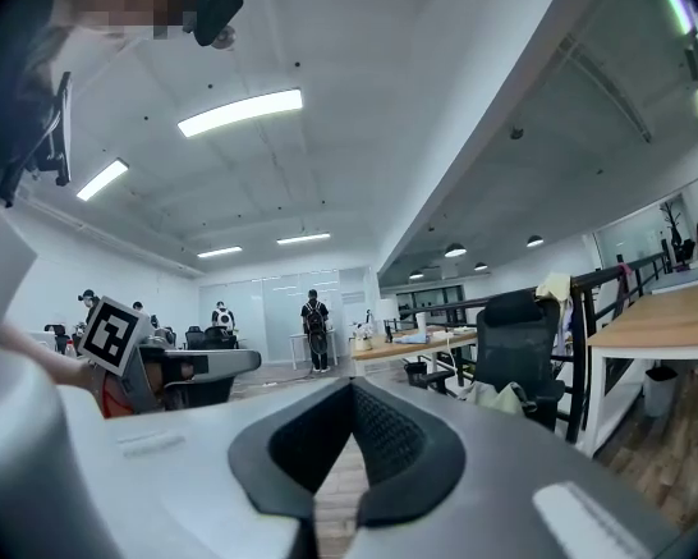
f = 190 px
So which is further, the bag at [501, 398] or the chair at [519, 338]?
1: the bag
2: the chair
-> 2
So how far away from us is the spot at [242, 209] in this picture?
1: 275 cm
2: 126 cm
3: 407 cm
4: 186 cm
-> 3
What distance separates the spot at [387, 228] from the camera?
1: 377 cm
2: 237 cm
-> 1
